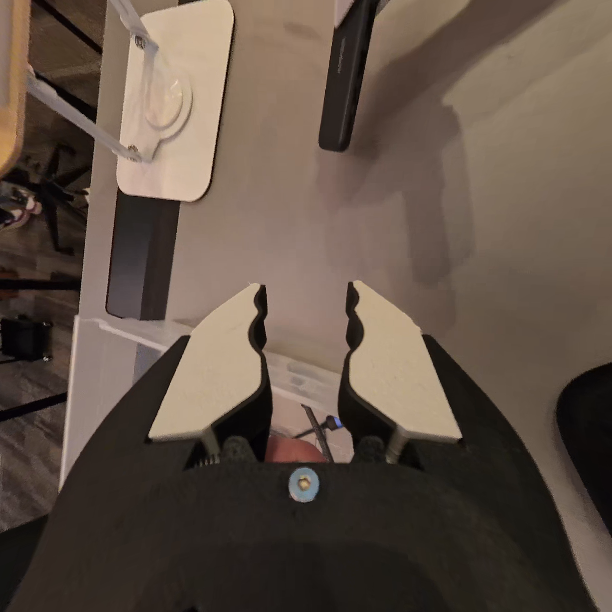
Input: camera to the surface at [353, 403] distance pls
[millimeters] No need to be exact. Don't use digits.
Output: Sixty-nine millimetres.
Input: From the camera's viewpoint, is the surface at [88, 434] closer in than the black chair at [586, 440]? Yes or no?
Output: No.
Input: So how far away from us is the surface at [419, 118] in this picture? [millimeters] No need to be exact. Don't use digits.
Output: Two hundred twenty-nine millimetres.
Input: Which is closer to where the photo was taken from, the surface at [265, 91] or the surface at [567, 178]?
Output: The surface at [567, 178].
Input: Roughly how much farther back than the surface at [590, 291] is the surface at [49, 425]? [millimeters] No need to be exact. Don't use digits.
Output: One thousand six hundred sixty-three millimetres.
